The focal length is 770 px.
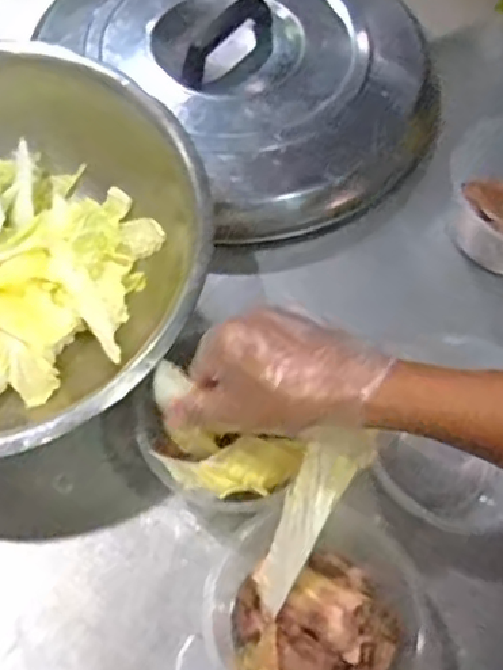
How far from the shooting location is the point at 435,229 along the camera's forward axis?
2.397 feet

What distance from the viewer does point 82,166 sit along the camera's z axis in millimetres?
708

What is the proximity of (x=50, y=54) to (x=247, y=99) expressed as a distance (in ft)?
0.651

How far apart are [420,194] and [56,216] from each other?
342 millimetres

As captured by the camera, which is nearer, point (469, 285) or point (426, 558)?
point (426, 558)

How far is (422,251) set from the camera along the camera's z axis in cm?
73.2

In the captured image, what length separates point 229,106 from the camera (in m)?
0.739

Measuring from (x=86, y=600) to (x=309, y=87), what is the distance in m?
0.504

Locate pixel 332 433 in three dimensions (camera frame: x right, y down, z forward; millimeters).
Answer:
(49, 59, 488)

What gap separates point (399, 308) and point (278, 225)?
5.38 inches

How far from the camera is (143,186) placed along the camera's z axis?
690mm

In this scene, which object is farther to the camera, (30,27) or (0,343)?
(30,27)

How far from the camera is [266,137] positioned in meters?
0.721

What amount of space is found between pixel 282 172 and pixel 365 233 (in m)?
0.097

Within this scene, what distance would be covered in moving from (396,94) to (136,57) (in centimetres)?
27.0

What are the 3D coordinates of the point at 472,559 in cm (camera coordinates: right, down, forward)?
(17.3, 17.3, 64.0)

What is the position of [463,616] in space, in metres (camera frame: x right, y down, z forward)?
(0.160, 0.212, 0.625)

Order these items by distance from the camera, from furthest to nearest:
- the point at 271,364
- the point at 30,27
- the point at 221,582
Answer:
the point at 30,27
the point at 221,582
the point at 271,364

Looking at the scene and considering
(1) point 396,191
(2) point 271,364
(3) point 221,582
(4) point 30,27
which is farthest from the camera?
(4) point 30,27

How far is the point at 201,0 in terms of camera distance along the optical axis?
80.5 centimetres

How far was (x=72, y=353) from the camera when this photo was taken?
0.688 meters

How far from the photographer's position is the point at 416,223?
0.729 metres
